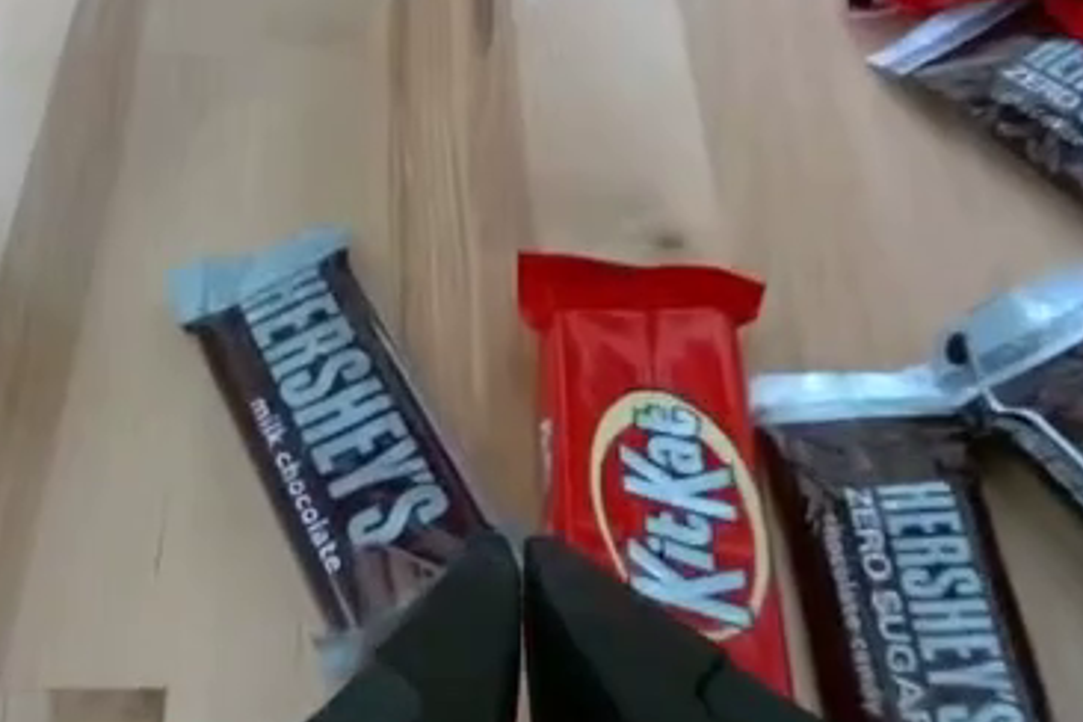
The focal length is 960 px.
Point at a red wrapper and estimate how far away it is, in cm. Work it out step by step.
Pixel: (649, 445)
Edges: (548, 483), (751, 467)
Size in pixels = √((751 − 548)² + (483 − 467)²) = 204 px
Actual size ≈ 2.9 cm
Depth = focal length × actual size / size in pixels = 960 × 2.9 / 204 = 13.6 cm
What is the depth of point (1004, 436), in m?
0.138
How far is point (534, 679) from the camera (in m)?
0.093
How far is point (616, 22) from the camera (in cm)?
19.5
